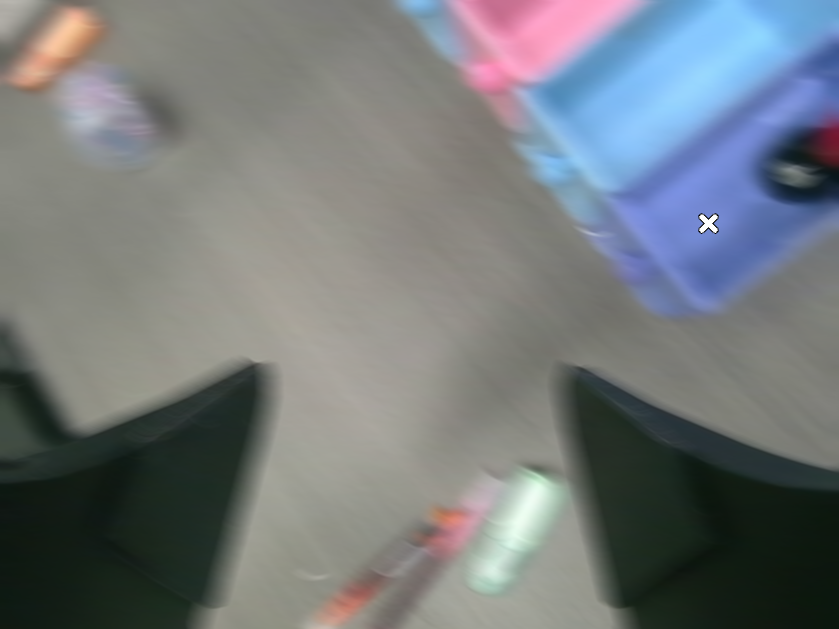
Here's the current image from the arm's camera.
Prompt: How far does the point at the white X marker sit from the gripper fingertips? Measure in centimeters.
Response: 26.2 cm.

